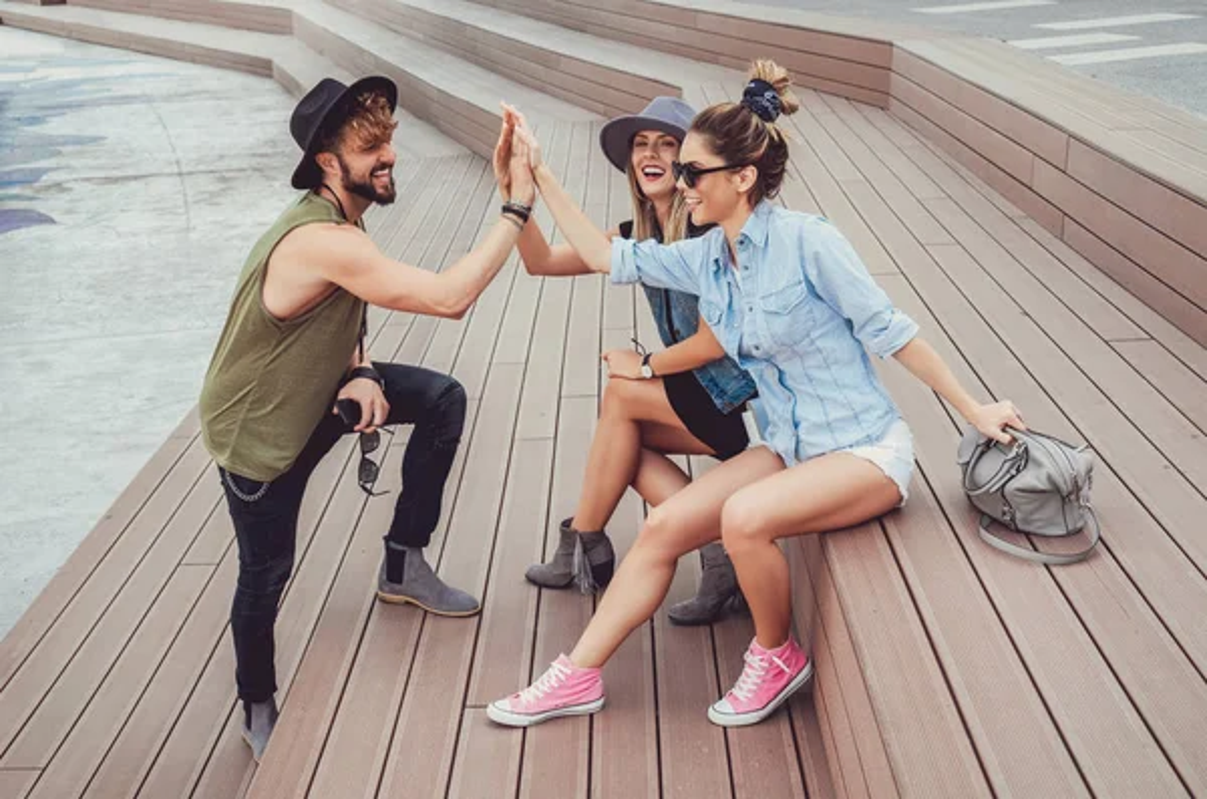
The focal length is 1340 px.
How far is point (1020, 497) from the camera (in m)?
2.14
